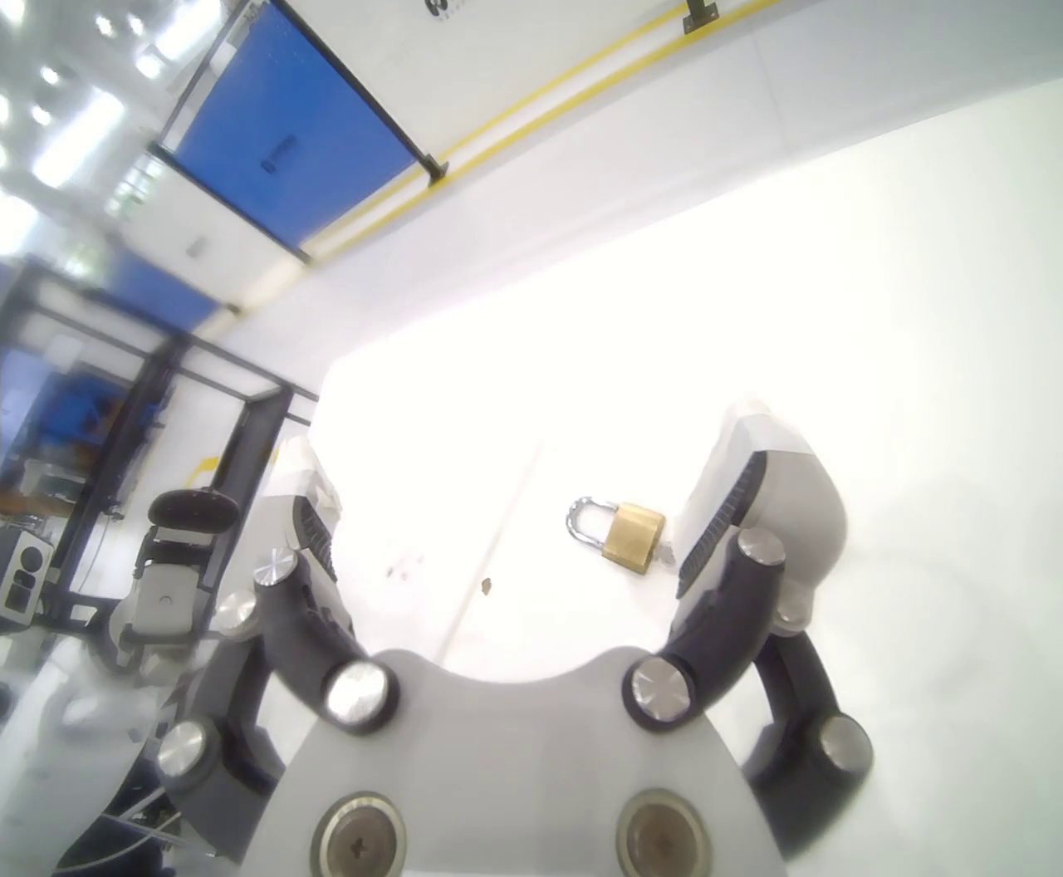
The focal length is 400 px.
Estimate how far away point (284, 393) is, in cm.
136.5
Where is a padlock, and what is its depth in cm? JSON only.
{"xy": [636, 528], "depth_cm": 28.8}
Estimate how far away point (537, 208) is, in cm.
171.1
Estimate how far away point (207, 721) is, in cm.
6.5
